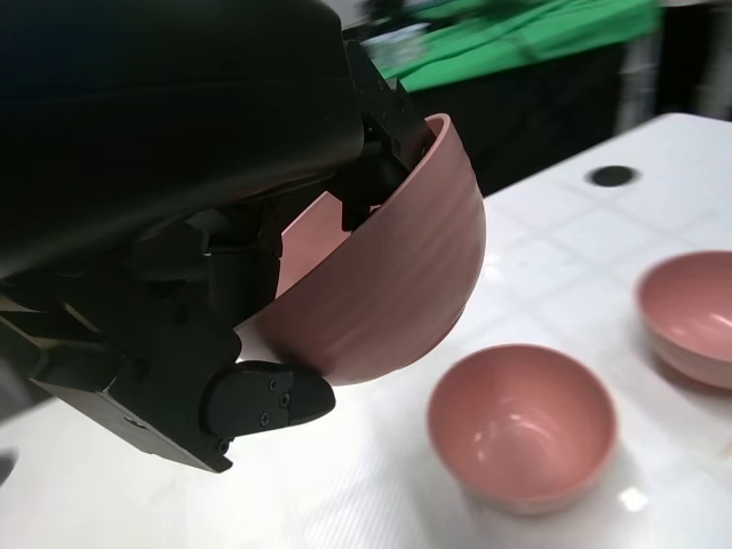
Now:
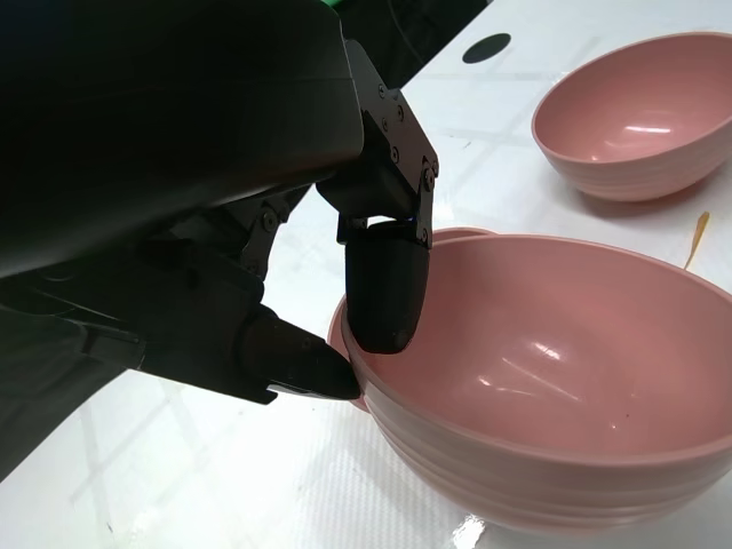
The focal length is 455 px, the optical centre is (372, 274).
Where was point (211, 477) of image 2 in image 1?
[271, 458]
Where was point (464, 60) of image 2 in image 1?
[587, 178]
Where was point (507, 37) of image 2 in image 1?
[637, 173]
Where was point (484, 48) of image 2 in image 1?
[610, 175]
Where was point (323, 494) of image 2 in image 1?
[365, 513]
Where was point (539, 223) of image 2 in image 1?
[611, 363]
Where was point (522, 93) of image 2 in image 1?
[632, 235]
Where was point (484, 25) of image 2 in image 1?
[617, 153]
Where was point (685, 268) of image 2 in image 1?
[726, 459]
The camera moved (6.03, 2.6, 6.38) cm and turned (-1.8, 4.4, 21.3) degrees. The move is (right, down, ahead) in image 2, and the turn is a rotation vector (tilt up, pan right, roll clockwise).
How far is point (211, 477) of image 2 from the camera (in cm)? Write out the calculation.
Same point in image 1: (271, 458)
Lens distortion: small
Corrected for the turn = (271, 458) rotated by (1.8, -4.4, -21.3) degrees = (308, 475)
Disparity in x = 308 − 211 = 97 px
Pixels from centre = 308 − 372 = -64 px
Depth = (focal length × move right − pixels from centre × move ahead) / disparity = (455 × 6.03 − (-64) × 6.38) / 97 = (2743.65 − (-408.32)) / 97 = 3151.97 / 97 = 32.5 cm
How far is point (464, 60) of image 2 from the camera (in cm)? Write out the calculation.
Same point in image 1: (587, 178)
Lens distortion: small
Corrected for the turn = (587, 178) rotated by (1.8, -4.4, -21.3) degrees = (498, 102)
Disparity in y = 102 − 60 = 42 px
Pixels from centre = 102 − 274 = -172 px
Depth = (focal length × move down − pixels from centre × move ahead) / disparity = (455 × 2.6 − (-172) × 6.38) / 42 = (1183 − (-1097.36)) / 42 = 2280.36 / 42 = 54.3 cm
